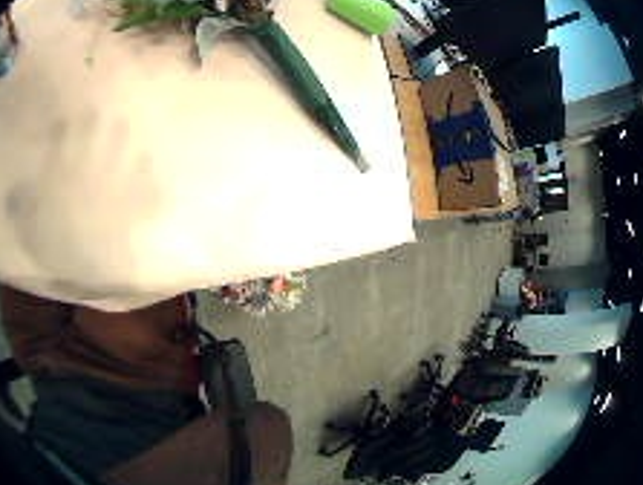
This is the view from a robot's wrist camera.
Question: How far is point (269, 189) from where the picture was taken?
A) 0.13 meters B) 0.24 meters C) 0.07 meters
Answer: B

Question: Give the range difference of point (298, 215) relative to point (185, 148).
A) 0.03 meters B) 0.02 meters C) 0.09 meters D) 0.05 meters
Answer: C

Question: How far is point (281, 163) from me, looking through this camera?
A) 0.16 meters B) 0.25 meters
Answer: B

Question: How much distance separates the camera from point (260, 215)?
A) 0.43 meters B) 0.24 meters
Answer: B

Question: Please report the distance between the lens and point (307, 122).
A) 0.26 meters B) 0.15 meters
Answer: A

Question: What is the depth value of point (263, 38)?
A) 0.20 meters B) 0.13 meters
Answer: A

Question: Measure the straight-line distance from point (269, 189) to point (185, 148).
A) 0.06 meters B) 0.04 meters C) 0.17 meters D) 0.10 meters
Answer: D

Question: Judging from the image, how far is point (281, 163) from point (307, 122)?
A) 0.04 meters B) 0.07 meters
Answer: B

